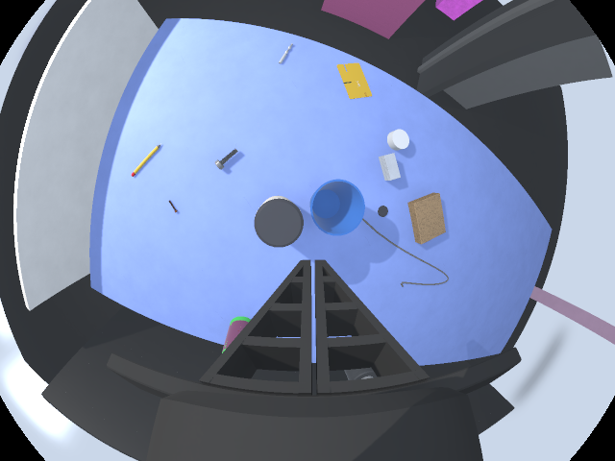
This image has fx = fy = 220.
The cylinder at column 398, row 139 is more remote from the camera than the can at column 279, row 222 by ten centimetres.
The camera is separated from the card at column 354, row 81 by thirty-seven centimetres.
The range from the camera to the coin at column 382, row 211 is forty-three centimetres.
